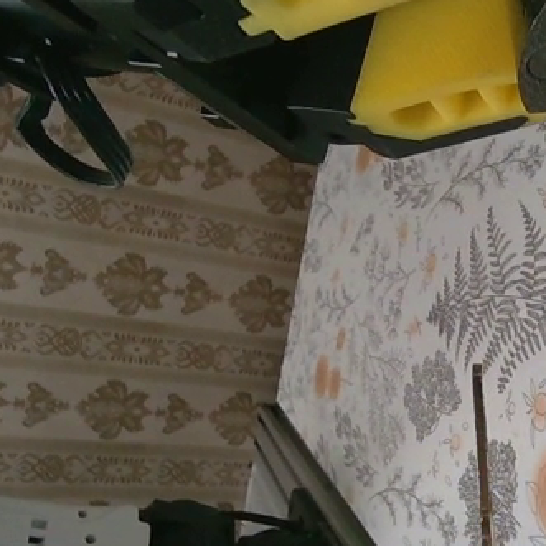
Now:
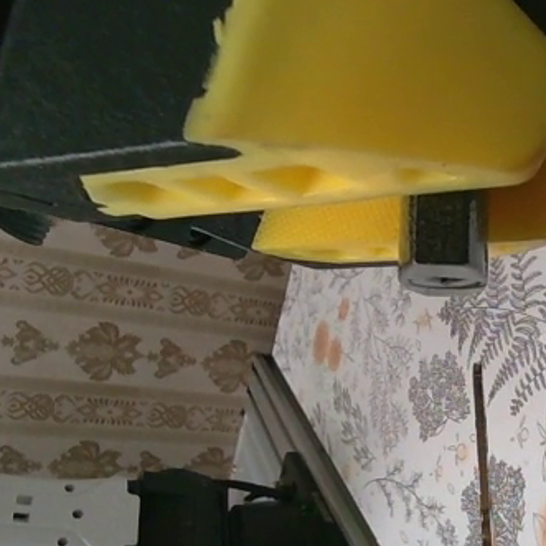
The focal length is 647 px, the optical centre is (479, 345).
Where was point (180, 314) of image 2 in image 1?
[186, 368]
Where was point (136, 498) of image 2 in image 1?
[146, 526]
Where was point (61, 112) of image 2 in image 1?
moved
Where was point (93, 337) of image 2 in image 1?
[102, 395]
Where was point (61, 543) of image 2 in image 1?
out of view
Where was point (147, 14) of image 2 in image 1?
moved
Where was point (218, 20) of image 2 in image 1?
out of view
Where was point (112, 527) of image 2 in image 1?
out of view
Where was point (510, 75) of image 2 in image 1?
out of view
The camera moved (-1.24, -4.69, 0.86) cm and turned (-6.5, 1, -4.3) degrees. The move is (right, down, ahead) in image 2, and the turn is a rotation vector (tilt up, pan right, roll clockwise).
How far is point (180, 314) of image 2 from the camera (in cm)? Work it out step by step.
Match in image 1: (186, 368)
Lens distortion: small
Without the rotation = (186, 368) rotated by (6.5, -1, 4.3) degrees = (173, 272)
Parallax in y = 272 − 314 = -42 px
Pixels from centre = 272 − 345 = -73 px
Depth = (focal length × move down − pixels from centre × move ahead) / parallax = (647 × (-4.69) − (-73) × 0.86) / (-42) = (-3034.43 − (-62.78)) / (-42) = -2971.65 / (-42) = 70.8 cm
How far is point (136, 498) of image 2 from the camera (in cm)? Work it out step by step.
Match in image 1: (146, 526)
Lens distortion: small
Without the rotation = (146, 526) rotated by (6.5, -1, 4.3) degrees = (130, 425)
Parallax in y = 425 − 498 = -73 px
Pixels from centre = 425 − 345 = 80 px
Depth = (focal length × move down − pixels from centre × move ahead) / parallax = (647 × (-4.69) − 80 × 0.86) / (-73) = (-3034.43 − 68.8) / (-73) = -3103.23 / (-73) = 42.5 cm
